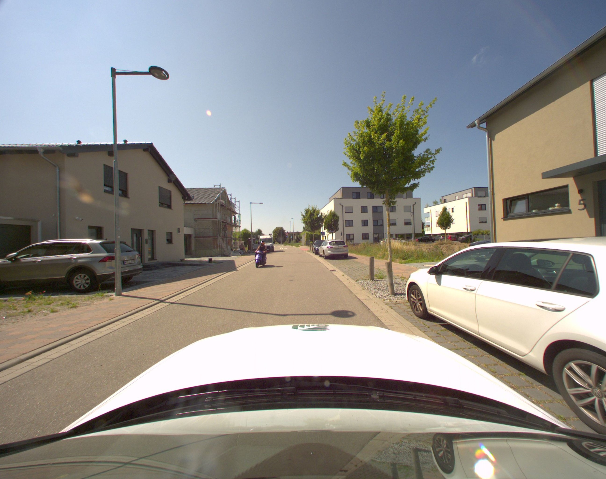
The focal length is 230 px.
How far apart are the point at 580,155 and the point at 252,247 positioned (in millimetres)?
29645

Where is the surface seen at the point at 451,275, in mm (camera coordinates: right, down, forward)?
(2154, 556, 3395)

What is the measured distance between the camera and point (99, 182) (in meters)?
11.0

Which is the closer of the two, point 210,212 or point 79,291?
point 79,291

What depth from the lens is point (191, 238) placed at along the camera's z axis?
25.4 metres

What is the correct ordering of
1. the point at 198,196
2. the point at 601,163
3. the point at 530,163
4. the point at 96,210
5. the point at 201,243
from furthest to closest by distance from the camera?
the point at 198,196
the point at 201,243
the point at 96,210
the point at 530,163
the point at 601,163

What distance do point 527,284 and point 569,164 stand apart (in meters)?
7.67

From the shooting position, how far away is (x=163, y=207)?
16.5 metres

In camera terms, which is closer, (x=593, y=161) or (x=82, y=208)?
(x=593, y=161)

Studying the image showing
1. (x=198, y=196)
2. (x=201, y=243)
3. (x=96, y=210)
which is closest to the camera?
(x=96, y=210)

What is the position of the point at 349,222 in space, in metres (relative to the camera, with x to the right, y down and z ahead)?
(8.82, -3.28, 47.65)

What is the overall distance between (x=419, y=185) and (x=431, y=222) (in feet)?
213

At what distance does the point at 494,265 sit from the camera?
274cm

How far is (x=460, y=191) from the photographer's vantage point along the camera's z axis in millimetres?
55305

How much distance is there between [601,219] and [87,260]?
1494 centimetres

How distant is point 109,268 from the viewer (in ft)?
23.5

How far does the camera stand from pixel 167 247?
1653 centimetres

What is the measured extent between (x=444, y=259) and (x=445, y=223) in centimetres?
4209

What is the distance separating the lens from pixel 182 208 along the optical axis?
18847mm

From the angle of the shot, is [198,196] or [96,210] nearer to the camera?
[96,210]

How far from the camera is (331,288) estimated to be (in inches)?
281

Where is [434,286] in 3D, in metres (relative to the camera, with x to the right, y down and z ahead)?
(2.07, 0.77, 3.71)

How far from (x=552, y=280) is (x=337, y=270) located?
9282mm
